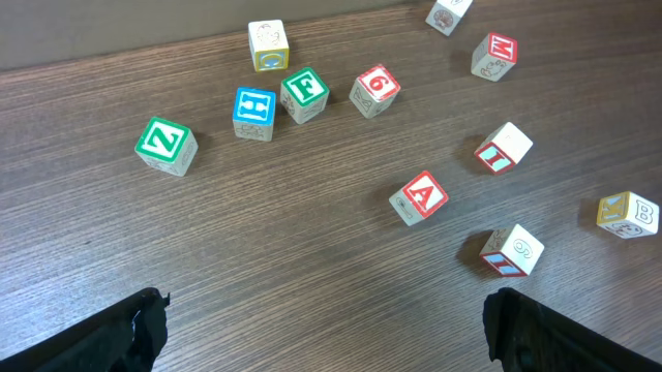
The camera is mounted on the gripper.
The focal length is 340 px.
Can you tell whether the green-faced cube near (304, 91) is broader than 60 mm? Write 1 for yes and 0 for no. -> 0
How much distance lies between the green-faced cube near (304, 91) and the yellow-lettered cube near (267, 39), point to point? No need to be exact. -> 59 mm
